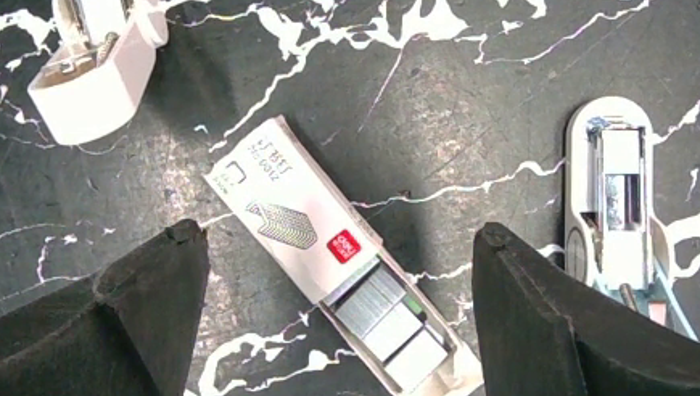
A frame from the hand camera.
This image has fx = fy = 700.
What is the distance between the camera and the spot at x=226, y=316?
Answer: roughly 24.2 centimetres
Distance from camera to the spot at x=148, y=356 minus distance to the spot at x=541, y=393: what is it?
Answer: roughly 2.1 centimetres
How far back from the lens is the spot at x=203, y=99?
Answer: roughly 23.7 centimetres
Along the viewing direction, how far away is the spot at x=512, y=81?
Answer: roughly 23.5 centimetres
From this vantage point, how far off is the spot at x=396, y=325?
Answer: roughly 23.1 centimetres
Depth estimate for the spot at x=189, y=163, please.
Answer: roughly 23.8 centimetres
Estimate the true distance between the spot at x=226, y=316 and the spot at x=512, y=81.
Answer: roughly 12.6 centimetres
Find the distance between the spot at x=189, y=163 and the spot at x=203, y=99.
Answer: roughly 2.2 centimetres
